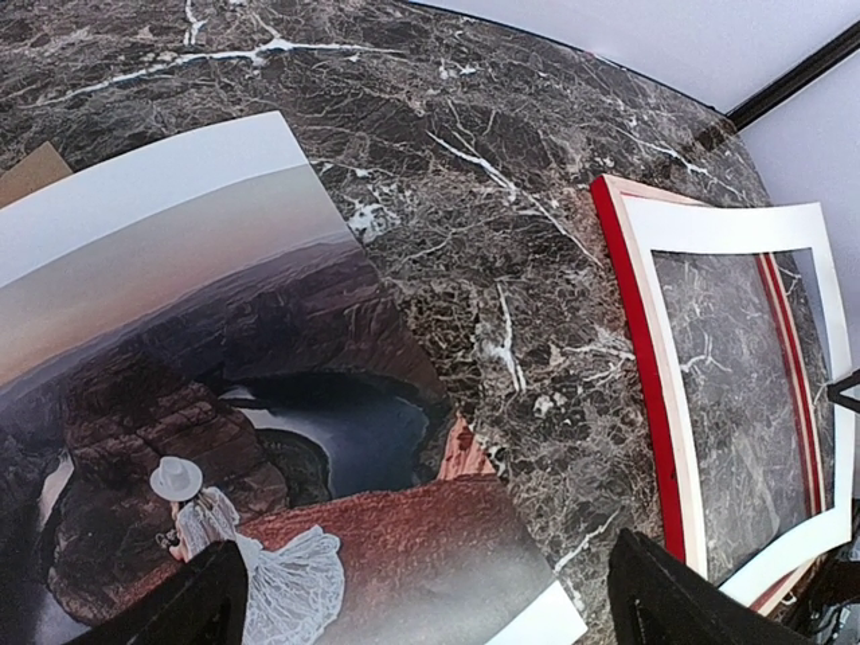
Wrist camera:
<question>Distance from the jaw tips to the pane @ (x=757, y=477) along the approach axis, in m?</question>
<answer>0.209 m</answer>
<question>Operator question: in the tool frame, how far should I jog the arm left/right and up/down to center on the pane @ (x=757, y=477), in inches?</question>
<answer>right: 13.4 in / down: 8.0 in</answer>
